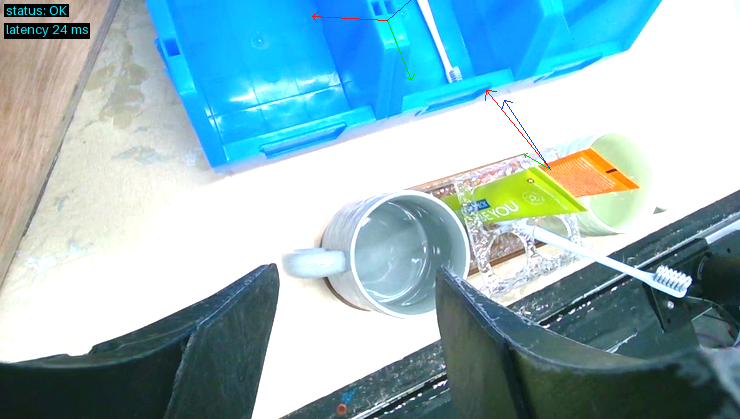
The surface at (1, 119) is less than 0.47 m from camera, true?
Yes.
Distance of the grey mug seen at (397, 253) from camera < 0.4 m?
Yes.
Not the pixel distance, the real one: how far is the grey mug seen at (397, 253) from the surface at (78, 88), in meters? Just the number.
0.298
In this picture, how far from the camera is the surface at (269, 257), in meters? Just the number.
0.345
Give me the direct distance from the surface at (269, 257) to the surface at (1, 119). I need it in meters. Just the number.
0.225
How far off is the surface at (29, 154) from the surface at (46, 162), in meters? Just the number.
0.011
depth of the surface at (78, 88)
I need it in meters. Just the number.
0.303
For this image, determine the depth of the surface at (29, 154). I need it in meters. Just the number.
0.286
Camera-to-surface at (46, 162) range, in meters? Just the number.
0.292
